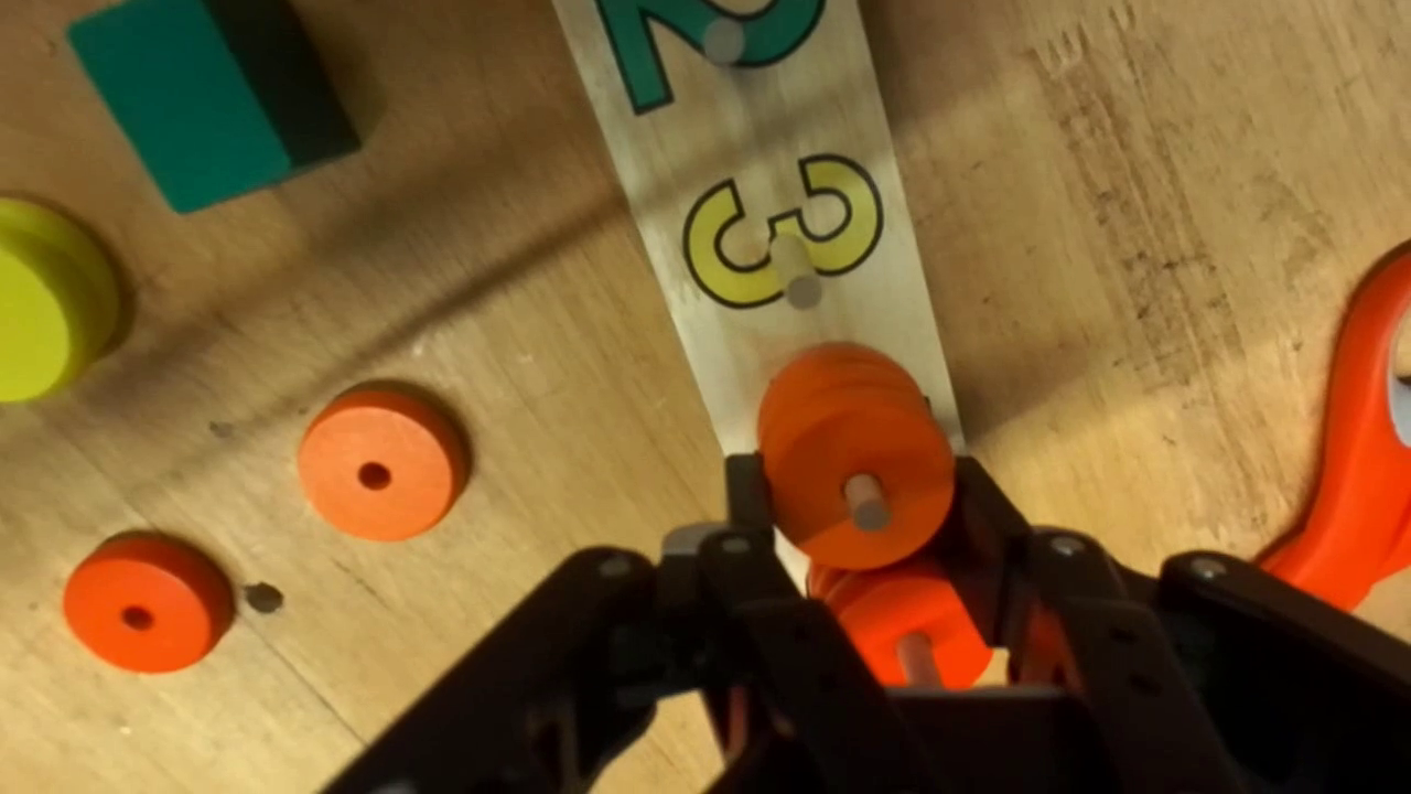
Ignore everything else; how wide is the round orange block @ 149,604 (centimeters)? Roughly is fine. Roughly 4cm.
